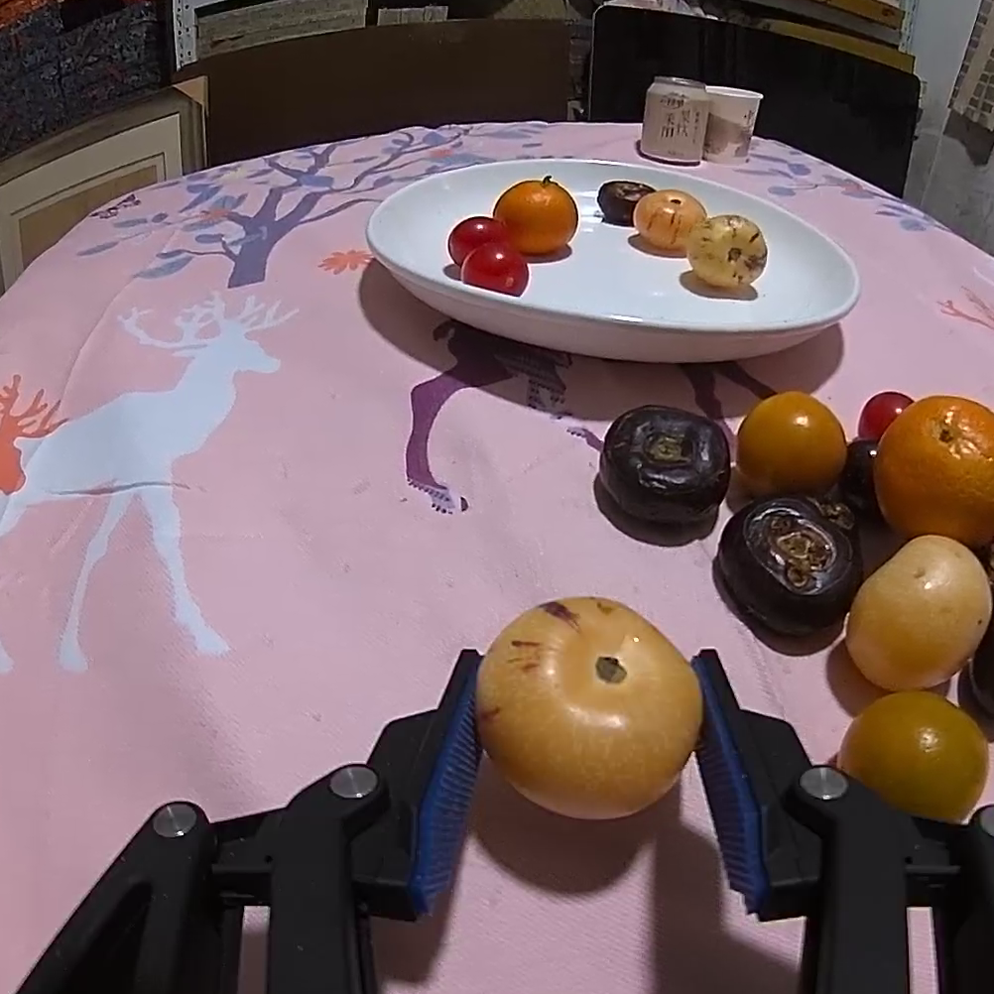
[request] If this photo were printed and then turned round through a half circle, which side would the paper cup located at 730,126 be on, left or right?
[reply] Left.
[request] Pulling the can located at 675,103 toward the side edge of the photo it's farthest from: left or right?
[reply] Left.
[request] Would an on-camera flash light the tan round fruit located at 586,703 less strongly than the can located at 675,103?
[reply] No.
